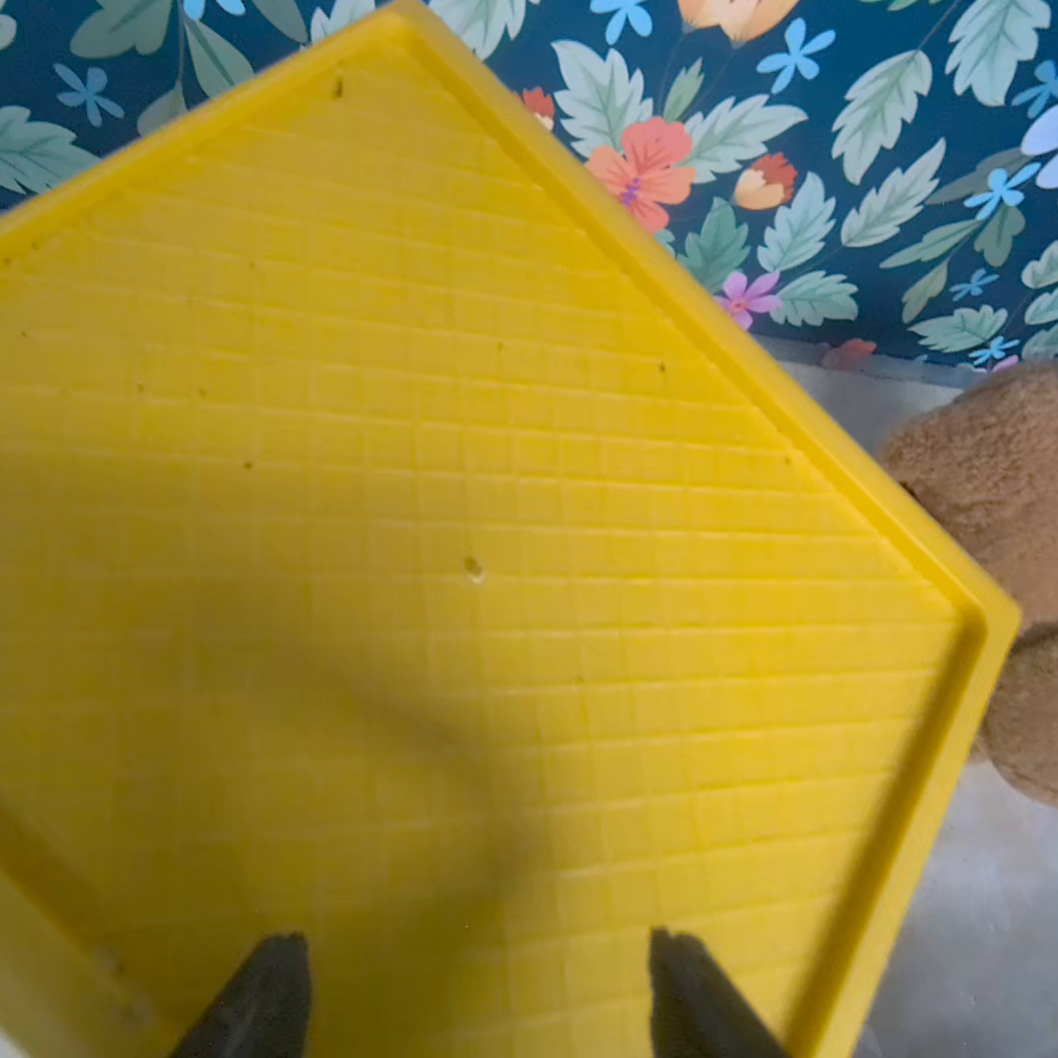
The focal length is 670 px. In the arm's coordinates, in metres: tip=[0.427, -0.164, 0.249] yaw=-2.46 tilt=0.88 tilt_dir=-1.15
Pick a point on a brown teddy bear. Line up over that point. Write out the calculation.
Brown teddy bear: pixel (1024, 466)
Where the gripper would land: (465, 959)
Gap right in the image ≈ 0.323 m
Gap up in the image ≈ 0.193 m
Image right, in the arm's axes = (cos(yaw), sin(yaw)) = (cos(-2.46), sin(-2.46)) = (-0.777, -0.630)
Image up, in the arm's axes = (-sin(yaw), cos(yaw)) = (0.630, -0.777)
Move = gap right * image right + gap up * image up = 0.323 * (-0.777, -0.630) + 0.193 * (0.630, -0.777) = (-0.129, -0.353) m
Target = tip + move = (0.427, -0.164) + (-0.129, -0.353) = (0.298, -0.517) m
Length of the move = sqrt((-0.129)^2 + (-0.353)^2) = 0.376 m
Lined up before moving (within 0.02 m)? 0.376 >= 0.02, so no
